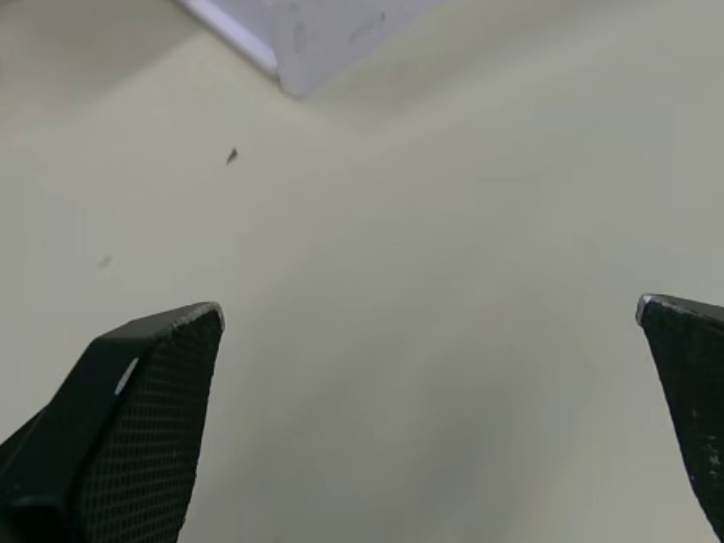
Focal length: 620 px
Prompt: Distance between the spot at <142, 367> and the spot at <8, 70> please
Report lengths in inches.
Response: About 10.8 inches

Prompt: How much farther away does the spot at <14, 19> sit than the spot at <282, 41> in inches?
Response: About 2.9 inches

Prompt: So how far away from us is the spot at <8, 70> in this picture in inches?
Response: About 11.2 inches

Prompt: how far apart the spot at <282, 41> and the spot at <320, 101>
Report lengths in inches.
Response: About 1.3 inches

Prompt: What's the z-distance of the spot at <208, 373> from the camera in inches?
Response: About 3.7 inches

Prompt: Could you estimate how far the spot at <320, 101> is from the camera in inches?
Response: About 10.1 inches

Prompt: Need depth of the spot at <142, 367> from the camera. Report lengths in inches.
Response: About 2.8 inches

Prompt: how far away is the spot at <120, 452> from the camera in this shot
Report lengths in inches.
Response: About 2.6 inches

